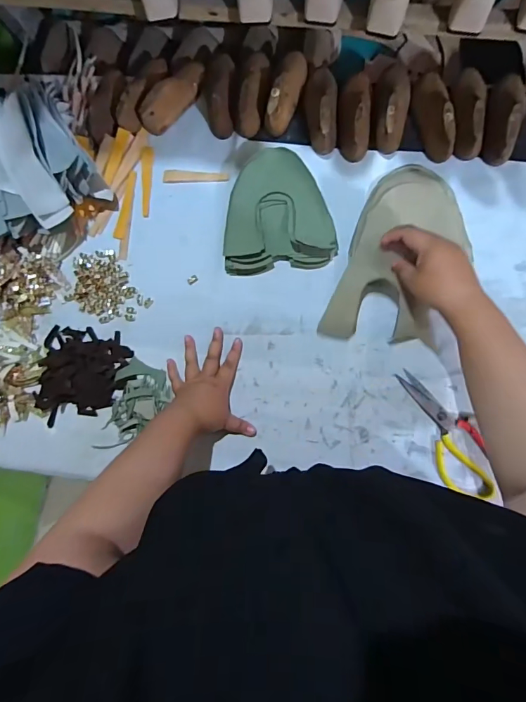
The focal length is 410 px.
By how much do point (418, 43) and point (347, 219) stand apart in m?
0.442

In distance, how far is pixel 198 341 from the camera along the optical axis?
65.5 cm

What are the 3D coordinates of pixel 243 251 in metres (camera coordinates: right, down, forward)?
(-0.030, -0.155, 0.634)

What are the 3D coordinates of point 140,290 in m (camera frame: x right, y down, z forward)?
(-0.204, -0.101, 0.678)

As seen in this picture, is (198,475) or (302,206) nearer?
(198,475)

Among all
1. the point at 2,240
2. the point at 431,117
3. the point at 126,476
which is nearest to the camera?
the point at 126,476

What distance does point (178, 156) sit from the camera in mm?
694

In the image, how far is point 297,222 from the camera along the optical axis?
62.7 cm

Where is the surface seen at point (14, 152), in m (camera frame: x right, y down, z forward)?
(-0.362, -0.290, 0.594)

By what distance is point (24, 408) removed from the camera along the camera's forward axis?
2.229 ft

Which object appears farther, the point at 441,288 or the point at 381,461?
the point at 381,461

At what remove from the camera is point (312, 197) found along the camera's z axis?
0.625 m

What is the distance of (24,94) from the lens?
1.977 feet

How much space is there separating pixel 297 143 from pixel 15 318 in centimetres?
56.2

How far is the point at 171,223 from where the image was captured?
68.0cm

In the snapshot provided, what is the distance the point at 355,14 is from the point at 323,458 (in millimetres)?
625

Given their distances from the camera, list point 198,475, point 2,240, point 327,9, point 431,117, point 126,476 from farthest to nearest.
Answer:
1. point 2,240
2. point 431,117
3. point 327,9
4. point 126,476
5. point 198,475

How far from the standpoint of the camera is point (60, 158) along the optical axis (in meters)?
0.613

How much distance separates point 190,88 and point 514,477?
0.724 metres

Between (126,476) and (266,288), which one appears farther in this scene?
(266,288)

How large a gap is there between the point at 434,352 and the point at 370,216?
0.750 feet

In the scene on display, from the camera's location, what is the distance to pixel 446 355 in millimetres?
607

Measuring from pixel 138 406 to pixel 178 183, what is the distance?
0.377 meters
